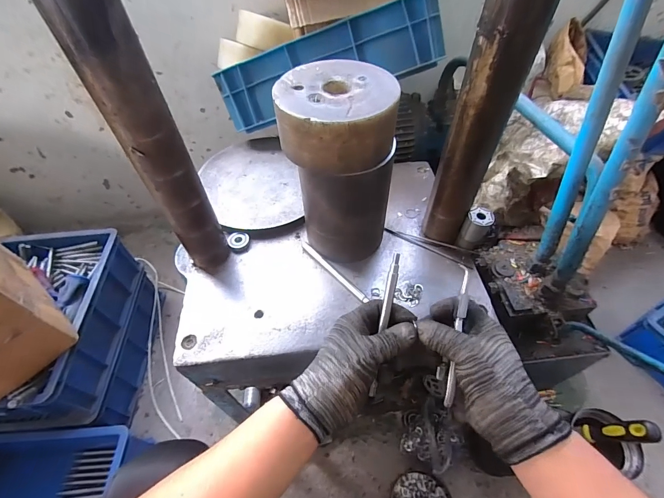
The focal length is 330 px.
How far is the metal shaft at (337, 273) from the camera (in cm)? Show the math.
Opposite edges: (301, 243), (366, 302)
Real span across the view ≈ 14.1 cm
Apparent span = √((366 − 301)² + (302 − 243)²) = 88 px
Distance = focal length × real span / apparent span = 330 × 14.1 / 88 = 52.9 cm
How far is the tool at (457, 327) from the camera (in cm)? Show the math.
Opposite edges: (468, 269), (447, 408)
Real span across the view ≈ 14.7 cm
Apparent span = √((468 − 447)² + (408 − 269)²) = 141 px
Distance = focal length × real span / apparent span = 330 × 14.7 / 141 = 34.4 cm
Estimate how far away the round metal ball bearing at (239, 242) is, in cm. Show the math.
Opposite edges: (227, 241), (250, 241)
Real span across the view ≈ 4.0 cm
Apparent span = 250 − 227 = 23 px
Distance = focal length × real span / apparent span = 330 × 4.0 / 23 = 57.4 cm
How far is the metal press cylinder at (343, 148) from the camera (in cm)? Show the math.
Opposite edges: (336, 59), (336, 262)
Real span across the view ≈ 29.7 cm
Apparent span = 262 − 59 = 203 px
Distance = focal length × real span / apparent span = 330 × 29.7 / 203 = 48.3 cm
